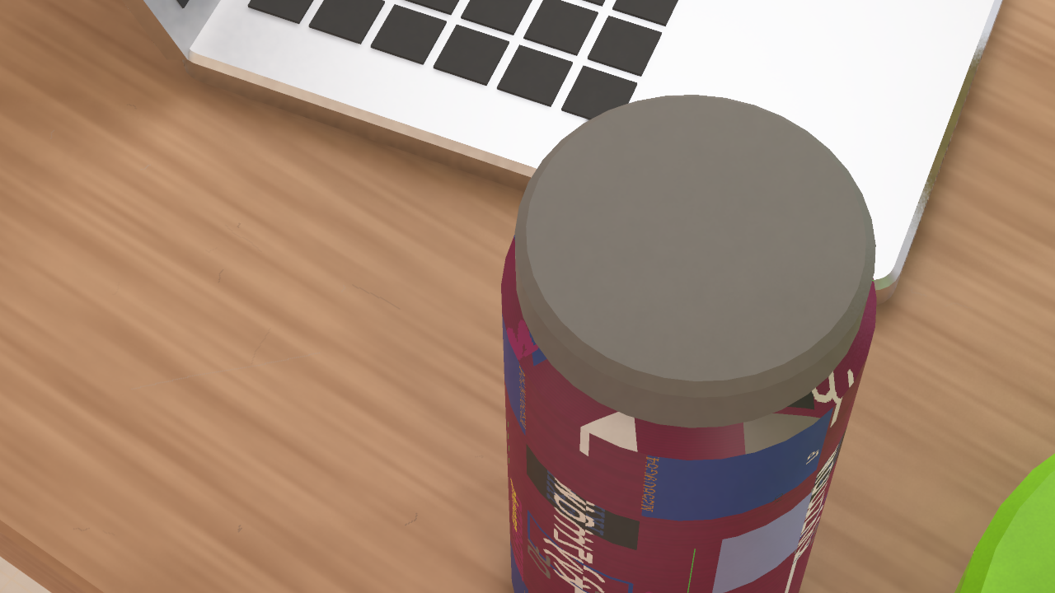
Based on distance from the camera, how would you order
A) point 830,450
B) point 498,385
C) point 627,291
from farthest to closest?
point 498,385, point 830,450, point 627,291

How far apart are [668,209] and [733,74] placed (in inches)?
7.79

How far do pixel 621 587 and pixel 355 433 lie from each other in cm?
11.7

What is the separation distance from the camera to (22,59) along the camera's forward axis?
21.68 inches

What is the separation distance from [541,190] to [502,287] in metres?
0.023

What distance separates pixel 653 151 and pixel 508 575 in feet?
0.507

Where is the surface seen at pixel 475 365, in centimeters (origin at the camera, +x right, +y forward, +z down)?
(-1.3, 49.8, 1.8)

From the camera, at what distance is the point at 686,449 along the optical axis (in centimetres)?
33.8

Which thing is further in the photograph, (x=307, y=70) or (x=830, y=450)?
(x=307, y=70)

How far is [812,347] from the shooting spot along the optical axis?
327 millimetres

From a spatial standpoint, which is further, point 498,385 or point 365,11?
point 365,11

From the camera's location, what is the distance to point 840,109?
525 mm

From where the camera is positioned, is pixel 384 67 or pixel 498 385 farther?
pixel 384 67

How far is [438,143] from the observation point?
0.522 m

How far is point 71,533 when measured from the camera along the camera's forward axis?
0.474m

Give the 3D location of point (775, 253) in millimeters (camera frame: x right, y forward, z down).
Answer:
(43, 336, -8)

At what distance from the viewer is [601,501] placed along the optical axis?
362 mm

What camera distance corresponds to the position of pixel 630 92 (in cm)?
52.7

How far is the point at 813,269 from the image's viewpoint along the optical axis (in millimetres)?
335

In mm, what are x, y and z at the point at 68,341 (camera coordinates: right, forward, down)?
(-119, 503, 12)

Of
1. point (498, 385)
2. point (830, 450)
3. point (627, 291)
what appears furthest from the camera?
point (498, 385)

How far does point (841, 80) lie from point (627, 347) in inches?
8.86
